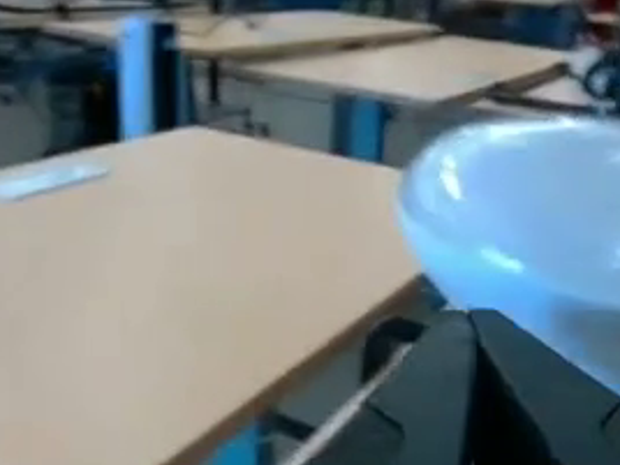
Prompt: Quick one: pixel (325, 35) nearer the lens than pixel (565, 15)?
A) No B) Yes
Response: B

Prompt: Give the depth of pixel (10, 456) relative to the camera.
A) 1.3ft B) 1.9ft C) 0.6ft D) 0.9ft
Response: B

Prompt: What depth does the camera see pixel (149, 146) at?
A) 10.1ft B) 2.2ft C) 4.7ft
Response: C

